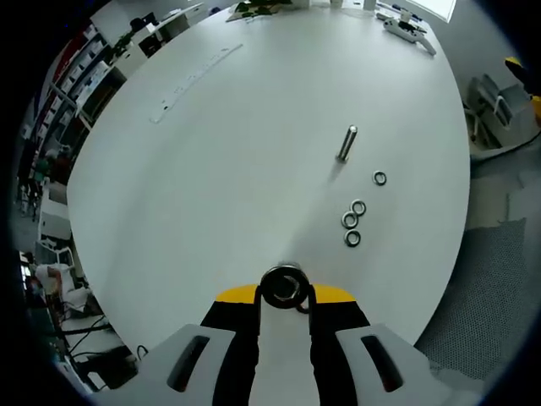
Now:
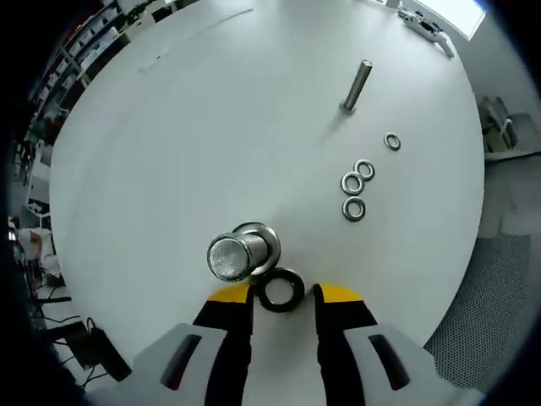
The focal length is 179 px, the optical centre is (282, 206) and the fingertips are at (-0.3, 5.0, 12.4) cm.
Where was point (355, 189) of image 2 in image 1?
[352, 223]
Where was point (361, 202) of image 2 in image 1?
[357, 232]
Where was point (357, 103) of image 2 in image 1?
[349, 153]
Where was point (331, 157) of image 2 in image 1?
[332, 203]
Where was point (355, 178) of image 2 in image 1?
[351, 215]
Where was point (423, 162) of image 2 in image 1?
[408, 189]
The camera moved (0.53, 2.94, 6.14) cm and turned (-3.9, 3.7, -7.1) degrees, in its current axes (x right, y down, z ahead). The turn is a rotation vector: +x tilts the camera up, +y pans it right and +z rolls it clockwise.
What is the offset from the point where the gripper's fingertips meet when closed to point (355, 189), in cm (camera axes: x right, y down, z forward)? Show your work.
Match in image 1: (352, 223)
Lens distortion: too large to triangulate
Estimated depth ≈ 13.5 cm
Right of the camera ≈ 5.9 cm
Down from the camera ≈ -1.4 cm
Offset = (right, down, depth) − fingertips = (5.9, -1.4, 13.5) − (-0.3, 5.0, 12.4) = (6.2, -6.4, 1.1) cm
Is that point where the fingertips would close? no
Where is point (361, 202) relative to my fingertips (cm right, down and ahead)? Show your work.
Match in image 1: (357, 232)
Lens distortion: too large to triangulate
Estimated depth ≈ 13.3 cm
Right of the camera ≈ 6.3 cm
Down from the camera ≈ -0.3 cm
Offset = (right, down, depth) − fingertips = (6.3, -0.3, 13.3) − (-0.3, 5.0, 12.4) = (6.6, -5.3, 0.9) cm
Is that point where the fingertips would close? no
